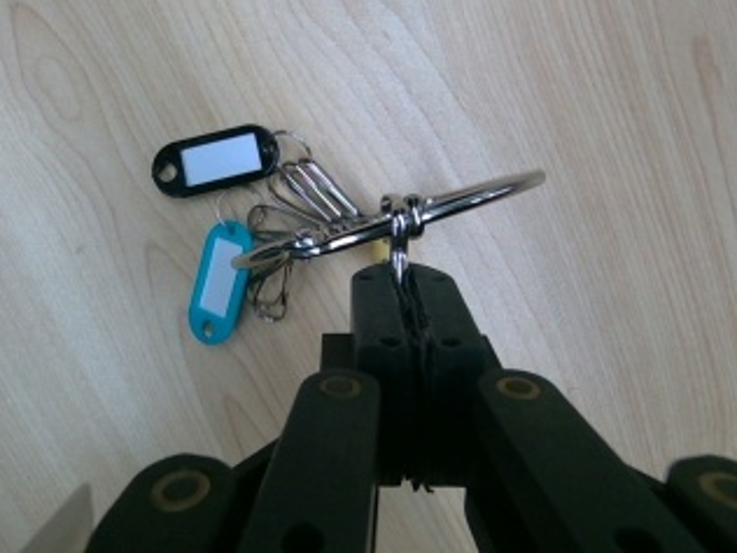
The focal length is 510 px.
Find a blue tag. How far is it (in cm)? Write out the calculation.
Pixel: (218, 288)
Edge pixels: (207, 341), (236, 223)
Apparent size = √((236 - 207)² + (341 - 223)²) = 122 px
True size ≈ 4.7 cm
Depth = focal length · true size / apparent size = 510 · 4.7 / 122 = 19.6 cm
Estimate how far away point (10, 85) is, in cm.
18.4
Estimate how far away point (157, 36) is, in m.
0.18
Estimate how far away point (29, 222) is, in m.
0.19
